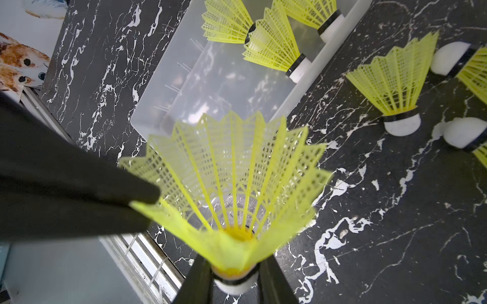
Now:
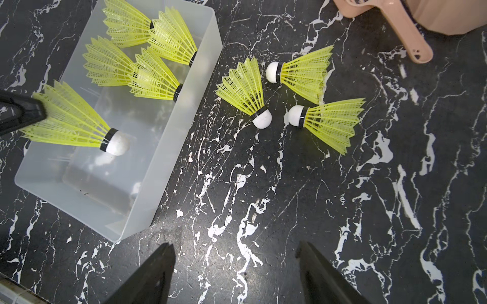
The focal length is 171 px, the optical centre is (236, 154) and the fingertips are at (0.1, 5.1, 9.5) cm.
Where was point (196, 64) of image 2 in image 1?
[332, 32]
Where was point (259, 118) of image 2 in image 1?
[399, 123]
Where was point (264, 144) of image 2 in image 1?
[388, 155]
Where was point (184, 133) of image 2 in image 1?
[286, 114]
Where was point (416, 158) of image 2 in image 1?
out of view
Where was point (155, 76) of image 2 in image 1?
[278, 40]
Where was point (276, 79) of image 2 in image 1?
[450, 71]
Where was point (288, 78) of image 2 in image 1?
[477, 75]
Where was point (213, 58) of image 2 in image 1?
[353, 23]
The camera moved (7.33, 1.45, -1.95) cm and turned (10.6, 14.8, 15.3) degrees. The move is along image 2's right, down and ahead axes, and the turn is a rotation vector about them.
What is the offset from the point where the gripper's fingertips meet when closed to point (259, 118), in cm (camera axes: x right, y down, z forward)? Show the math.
Same point in image 1: (399, 123)
Lens distortion: small
Without the rotation = (399, 123) rotated by (-10.6, -14.8, -15.3) degrees = (320, 129)
Disparity in x = 320 - 259 = 61 px
Pixels from centre = 320 - 236 = 84 px
Depth = (focal length * move right - pixels from centre * move ahead) / disparity = (171 * 7.33 - 84 * (-1.95)) / 61 = (1253.43 - (-163.8)) / 61 = 1417.23 / 61 = 23.2 cm
Right of the camera ~ 3.1 cm
Down from the camera ~ -4.5 cm
From the fingertips = (right, down, depth) - fingertips = (3.1, -4.5, 23.2) - (0.1, 5.1, 9.5) = (3.0, -9.6, 13.7) cm
Is that point where the fingertips would close? no
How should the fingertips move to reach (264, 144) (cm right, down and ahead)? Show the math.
Same point in image 1: (388, 155)
Lens distortion: small
Without the rotation = (388, 155) rotated by (-10.6, -14.8, -15.3) degrees = (322, 155)
Disparity in x = 322 - 264 = 58 px
Pixels from centre = 322 - 236 = 86 px
Depth = (focal length * move right - pixels from centre * move ahead) / disparity = (171 * 7.33 - 86 * (-1.95)) / 58 = (1253.43 - (-167.7)) / 58 = 1421.13 / 58 = 24.5 cm
Right of the camera = (x - centre x) * depth / focal length = (264 - 236) * 24.5 / 171 = 4.0 cm
Down from the camera = (y - centre y) * depth / focal length = (144 - 154) * 24.5 / 171 = -1.4 cm
From the fingertips = (right, down, depth) - fingertips = (4.0, -1.4, 24.5) - (0.1, 5.1, 9.5) = (3.9, -6.5, 15.0) cm
Is that point where the fingertips would close? no
